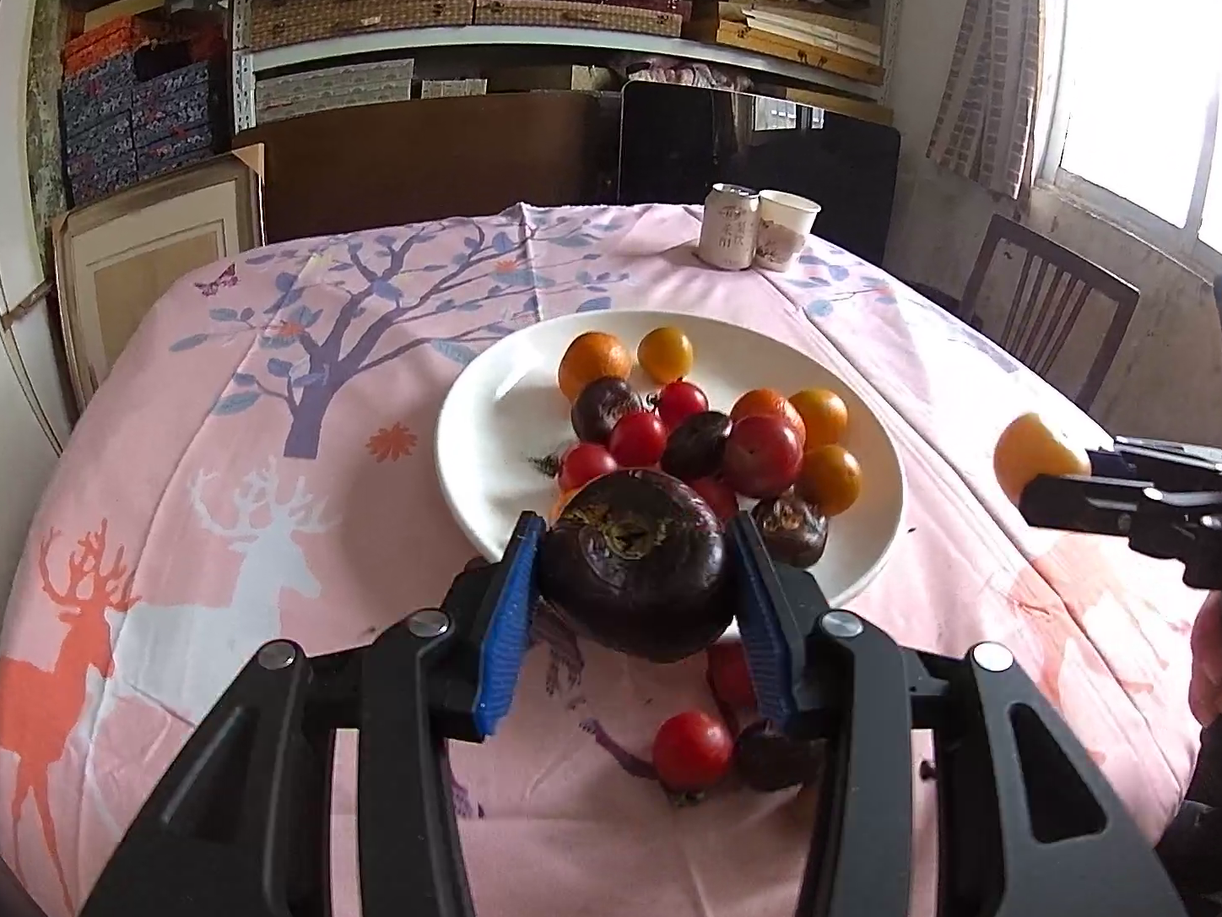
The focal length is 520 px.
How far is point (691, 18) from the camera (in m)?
1.178
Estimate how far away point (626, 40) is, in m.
1.097
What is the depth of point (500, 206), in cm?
116.8
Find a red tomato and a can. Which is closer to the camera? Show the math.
Red tomato: at (694, 747), depth ≈ 14.8 cm
Can: at (727, 240), depth ≈ 55.8 cm
Comparison: 14.8 < 55.8
Answer: red tomato
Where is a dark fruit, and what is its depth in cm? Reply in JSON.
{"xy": [633, 556], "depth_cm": 10.6}
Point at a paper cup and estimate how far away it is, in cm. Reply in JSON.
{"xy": [783, 214], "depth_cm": 54.8}
